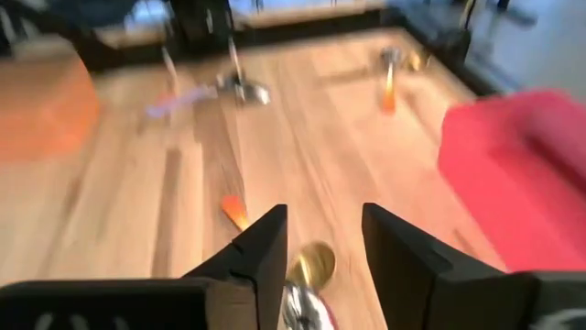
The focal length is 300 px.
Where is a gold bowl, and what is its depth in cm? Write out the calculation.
Pixel: (318, 261)
Edges: (304, 285), (324, 243)
Size in pixels = sqrt((324 - 304)^2 + (285 - 243)^2) = 47 px
Actual size ≈ 3.7 cm
Depth = focal length * actual size / size in pixels = 300 * 3.7 / 47 = 23.6 cm
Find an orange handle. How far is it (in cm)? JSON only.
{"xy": [233, 211], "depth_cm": 29.3}
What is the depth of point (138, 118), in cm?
40.7
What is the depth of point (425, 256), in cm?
6.6
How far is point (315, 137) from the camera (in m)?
0.364
